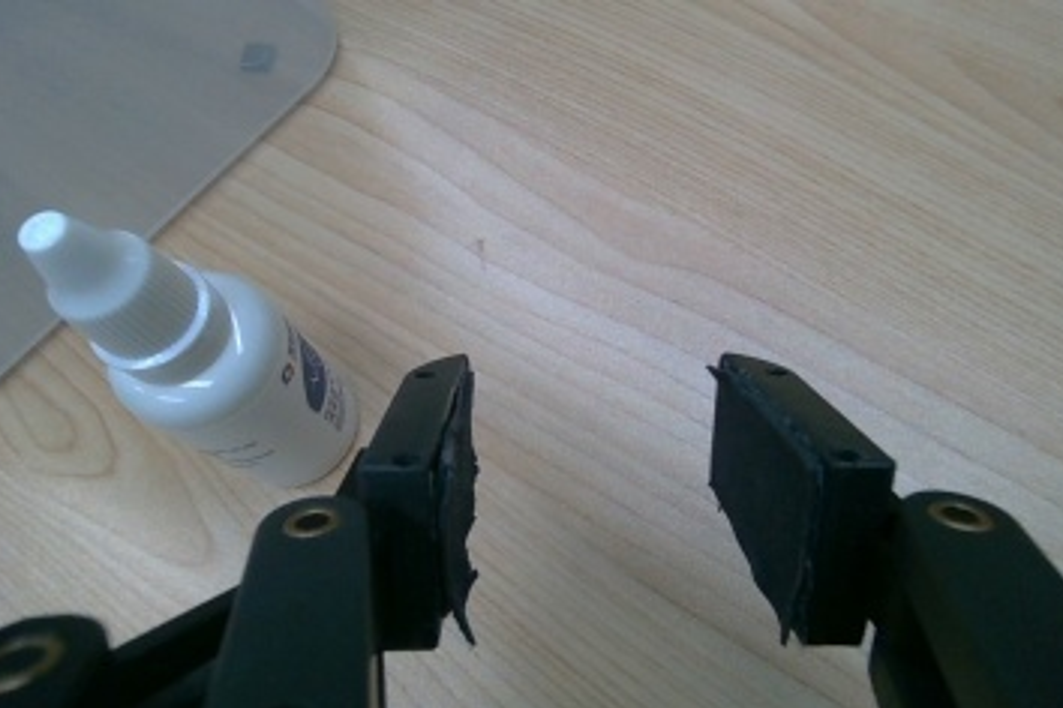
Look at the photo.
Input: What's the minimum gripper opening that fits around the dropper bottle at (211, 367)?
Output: About 2.8 cm across.
